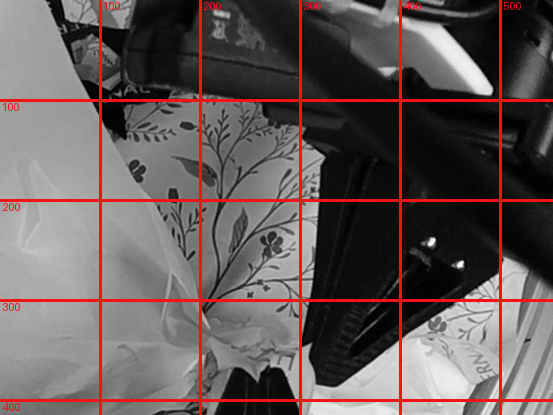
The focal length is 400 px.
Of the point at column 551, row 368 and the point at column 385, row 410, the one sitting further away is the point at column 551, row 368.
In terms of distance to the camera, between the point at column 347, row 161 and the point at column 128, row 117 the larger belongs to the point at column 128, row 117.
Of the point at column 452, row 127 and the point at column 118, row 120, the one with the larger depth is the point at column 118, row 120.
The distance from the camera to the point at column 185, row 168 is 242 mm.
